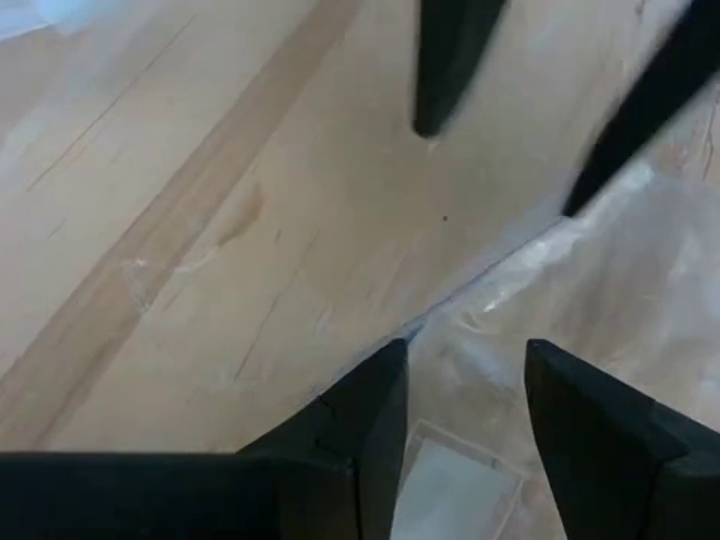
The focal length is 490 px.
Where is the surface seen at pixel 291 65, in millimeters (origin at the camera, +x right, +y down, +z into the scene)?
(-19, -58, 139)

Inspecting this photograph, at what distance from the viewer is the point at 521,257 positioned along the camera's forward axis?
13.1 centimetres

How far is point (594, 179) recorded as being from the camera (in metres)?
0.088

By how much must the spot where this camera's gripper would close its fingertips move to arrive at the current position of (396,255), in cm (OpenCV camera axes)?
(-1.1, -2.4, 1.9)

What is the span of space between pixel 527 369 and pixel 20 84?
0.137m

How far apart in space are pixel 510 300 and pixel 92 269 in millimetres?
102

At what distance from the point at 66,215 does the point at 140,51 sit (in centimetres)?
4.9

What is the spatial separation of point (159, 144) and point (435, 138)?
73mm

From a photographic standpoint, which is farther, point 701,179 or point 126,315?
point 701,179

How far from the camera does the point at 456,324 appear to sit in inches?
4.86

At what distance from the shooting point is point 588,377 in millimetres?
77

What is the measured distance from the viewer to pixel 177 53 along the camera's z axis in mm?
136

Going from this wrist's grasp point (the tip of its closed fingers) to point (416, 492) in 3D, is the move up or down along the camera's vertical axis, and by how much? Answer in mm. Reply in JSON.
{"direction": "down", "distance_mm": 31}

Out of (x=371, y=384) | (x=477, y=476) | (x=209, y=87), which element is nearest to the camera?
(x=371, y=384)

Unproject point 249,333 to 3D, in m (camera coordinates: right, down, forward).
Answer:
(-0.025, 0.015, 0.117)

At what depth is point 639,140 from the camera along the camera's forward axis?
0.081 m

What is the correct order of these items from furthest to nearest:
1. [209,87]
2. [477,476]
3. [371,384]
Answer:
[209,87] → [477,476] → [371,384]

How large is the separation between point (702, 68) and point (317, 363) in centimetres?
9.5

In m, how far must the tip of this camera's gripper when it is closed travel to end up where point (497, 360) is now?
0.020

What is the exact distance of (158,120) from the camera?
0.129 meters

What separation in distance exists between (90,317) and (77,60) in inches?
2.66

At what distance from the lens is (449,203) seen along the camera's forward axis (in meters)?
0.133

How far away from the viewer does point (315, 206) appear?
0.420 feet

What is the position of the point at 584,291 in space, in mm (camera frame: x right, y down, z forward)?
(63, 6, 131)

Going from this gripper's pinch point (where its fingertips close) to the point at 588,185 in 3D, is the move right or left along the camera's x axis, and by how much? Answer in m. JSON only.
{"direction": "right", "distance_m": 0.023}

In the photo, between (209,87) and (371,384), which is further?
(209,87)

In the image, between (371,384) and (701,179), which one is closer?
(371,384)
